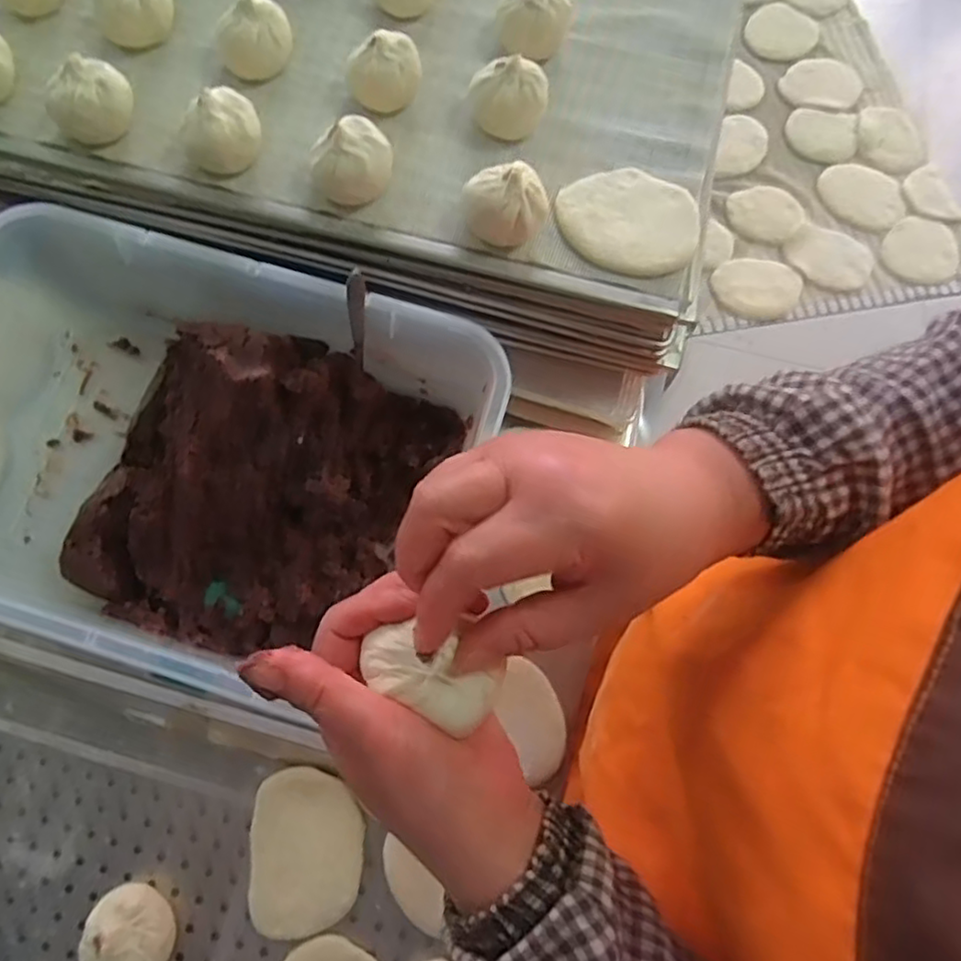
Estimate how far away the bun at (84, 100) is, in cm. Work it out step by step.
Edge pixels: (89, 57), (89, 147)
Real size ≈ 6.4 cm
Apparent size = 147 - 57 = 90 px
Focal length ≈ 670 px
Depth = focal length · real size / apparent size = 670 · 6.4 / 90 = 47.6 cm
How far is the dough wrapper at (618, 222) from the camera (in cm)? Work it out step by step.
Edge pixels: (556, 222), (700, 222)
Real size ≈ 10.2 cm
Apparent size = 700 - 556 = 144 px
Depth = focal length · real size / apparent size = 670 · 10.2 / 144 = 47.5 cm
